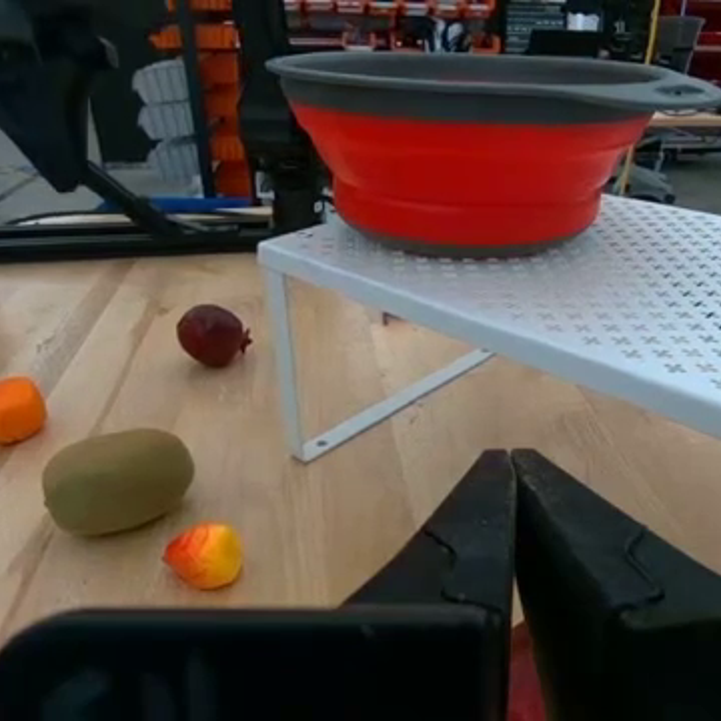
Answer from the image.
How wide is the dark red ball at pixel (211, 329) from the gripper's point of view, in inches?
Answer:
1.9 inches
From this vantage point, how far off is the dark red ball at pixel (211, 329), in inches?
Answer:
18.8 inches
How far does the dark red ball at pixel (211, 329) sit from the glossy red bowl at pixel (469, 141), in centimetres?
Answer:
29.9 centimetres
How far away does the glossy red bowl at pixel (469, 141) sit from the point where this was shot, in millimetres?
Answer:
247 millimetres
